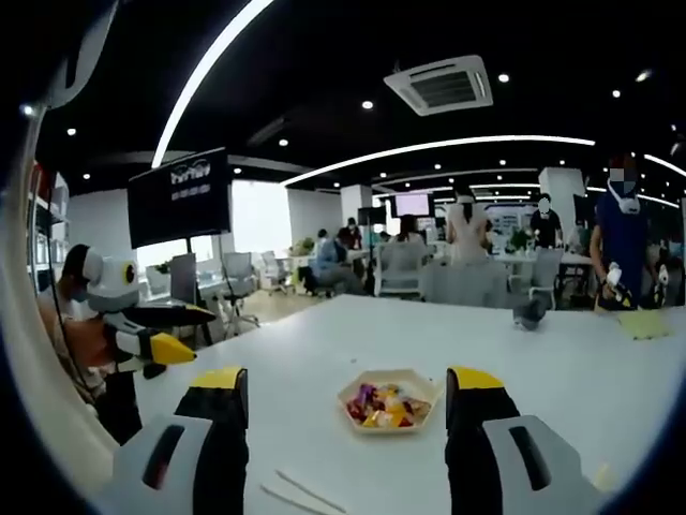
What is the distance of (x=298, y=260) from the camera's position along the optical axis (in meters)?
4.208

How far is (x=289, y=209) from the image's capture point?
572.6cm

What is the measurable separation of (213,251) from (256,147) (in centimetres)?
230.2

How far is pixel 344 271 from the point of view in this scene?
105.65 inches

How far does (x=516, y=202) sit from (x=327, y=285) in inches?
229.40

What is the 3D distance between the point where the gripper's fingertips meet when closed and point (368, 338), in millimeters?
673

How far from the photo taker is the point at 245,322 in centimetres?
280.9

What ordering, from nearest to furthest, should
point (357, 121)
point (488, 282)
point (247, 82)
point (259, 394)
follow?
point (259, 394) → point (488, 282) → point (247, 82) → point (357, 121)

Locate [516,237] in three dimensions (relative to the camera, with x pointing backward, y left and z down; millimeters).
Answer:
(-2430, -2275, -362)

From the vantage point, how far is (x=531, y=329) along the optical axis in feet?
1.963

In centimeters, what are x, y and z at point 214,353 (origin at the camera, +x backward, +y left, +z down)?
(-65.7, 46.6, 31.4)

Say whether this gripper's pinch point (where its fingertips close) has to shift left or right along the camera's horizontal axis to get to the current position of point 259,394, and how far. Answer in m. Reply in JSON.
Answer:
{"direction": "left", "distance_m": 0.228}

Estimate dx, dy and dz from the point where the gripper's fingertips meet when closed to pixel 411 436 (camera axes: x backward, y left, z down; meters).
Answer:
(-0.191, -0.106, 0.261)

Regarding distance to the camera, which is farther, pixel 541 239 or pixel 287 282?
pixel 287 282

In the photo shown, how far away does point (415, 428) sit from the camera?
0.317 meters

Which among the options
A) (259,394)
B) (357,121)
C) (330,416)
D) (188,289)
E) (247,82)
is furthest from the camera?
(357,121)

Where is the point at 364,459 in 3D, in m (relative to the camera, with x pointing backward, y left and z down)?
(-0.277, -0.030, 0.329)

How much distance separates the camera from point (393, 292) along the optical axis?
7.289 feet

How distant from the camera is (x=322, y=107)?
2.595 m

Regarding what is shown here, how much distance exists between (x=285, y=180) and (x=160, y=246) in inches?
138.07

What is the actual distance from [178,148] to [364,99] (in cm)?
306.2

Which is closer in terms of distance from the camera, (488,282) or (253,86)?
(488,282)

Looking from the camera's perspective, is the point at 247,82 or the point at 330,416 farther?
the point at 247,82

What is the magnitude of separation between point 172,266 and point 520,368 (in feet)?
4.933

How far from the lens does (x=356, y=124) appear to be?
316.2 cm

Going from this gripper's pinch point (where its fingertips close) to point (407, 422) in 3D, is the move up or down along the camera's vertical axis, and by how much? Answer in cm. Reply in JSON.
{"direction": "down", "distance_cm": 23.6}

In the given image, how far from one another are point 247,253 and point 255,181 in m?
2.911
